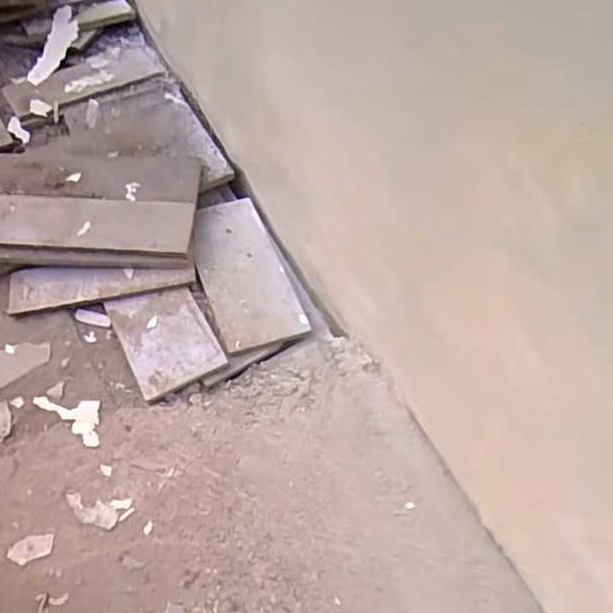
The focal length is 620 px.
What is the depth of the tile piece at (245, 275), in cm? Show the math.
Edge pixels: (220, 203), (271, 345)
Real span ≈ 15.7 cm
Span in the image = sqrt((271 - 220)^2 + (345 - 203)^2) = 151 px
Distance from the camera = focal length * real span / span in the image = 620 * 15.7 / 151 = 64.5 cm
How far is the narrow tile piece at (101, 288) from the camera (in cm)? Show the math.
Edge pixels: (8, 298), (194, 269)
Real span ≈ 19.4 cm
Span in the image = sqrt((194 - 8)^2 + (298 - 269)^2) = 188 px
Distance from the camera = focal length * real span / span in the image = 620 * 19.4 / 188 = 64.0 cm
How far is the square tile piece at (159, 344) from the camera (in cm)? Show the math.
Edge pixels: (136, 295), (179, 389)
Real span ≈ 10.2 cm
Span in the image = sqrt((179 - 136)^2 + (389 - 295)^2) = 103 px
Distance from the camera = focal length * real span / span in the image = 620 * 10.2 / 103 = 61.4 cm
